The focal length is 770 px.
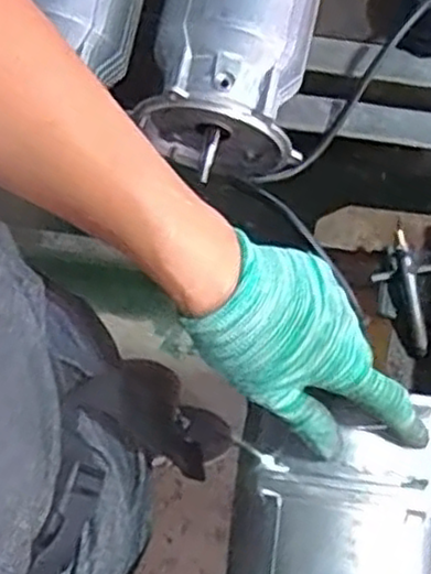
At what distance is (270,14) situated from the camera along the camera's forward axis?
597 millimetres

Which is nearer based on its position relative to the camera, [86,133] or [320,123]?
[86,133]

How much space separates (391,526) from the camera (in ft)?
1.535

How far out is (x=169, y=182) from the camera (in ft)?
1.443

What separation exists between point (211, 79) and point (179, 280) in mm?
216

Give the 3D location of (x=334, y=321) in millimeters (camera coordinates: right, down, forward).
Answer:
(70, 20, 453)

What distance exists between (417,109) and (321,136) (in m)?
0.089

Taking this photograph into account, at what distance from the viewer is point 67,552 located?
41.4 cm

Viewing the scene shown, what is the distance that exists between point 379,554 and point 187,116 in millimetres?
345

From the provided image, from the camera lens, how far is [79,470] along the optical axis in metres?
0.405

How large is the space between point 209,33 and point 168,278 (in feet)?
0.769

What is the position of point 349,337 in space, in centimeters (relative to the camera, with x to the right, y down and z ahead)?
(7.9, 3.0, 45.2)

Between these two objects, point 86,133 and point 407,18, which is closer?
point 86,133

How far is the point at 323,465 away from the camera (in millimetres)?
479

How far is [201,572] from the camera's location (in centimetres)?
135.8

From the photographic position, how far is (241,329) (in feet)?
1.422

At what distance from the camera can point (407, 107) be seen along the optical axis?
2.242 ft

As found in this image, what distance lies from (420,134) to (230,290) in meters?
0.326

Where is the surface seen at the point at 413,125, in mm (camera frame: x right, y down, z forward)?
(175, -143, 676)

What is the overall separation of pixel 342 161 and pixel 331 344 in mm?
311
